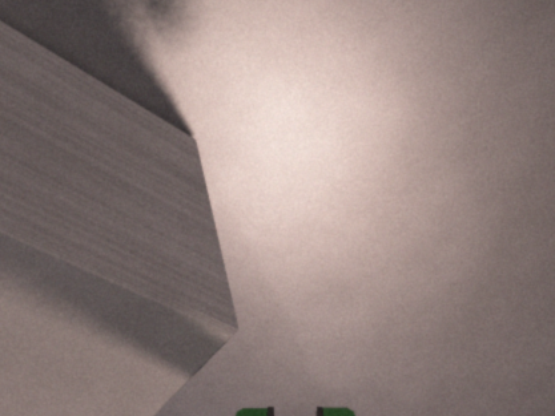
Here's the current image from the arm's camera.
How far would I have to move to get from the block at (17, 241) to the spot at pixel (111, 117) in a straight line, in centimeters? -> approx 6.5 centimeters
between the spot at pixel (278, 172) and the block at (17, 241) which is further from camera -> The spot at pixel (278, 172) is further.
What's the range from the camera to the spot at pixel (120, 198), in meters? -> Depth: 0.152 meters.
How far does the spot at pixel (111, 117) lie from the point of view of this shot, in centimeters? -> Its depth is about 17.8 centimeters.
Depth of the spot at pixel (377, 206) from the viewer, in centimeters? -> Estimated at 23.7 centimeters.
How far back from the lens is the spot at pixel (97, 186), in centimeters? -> Its depth is about 14.9 centimeters.
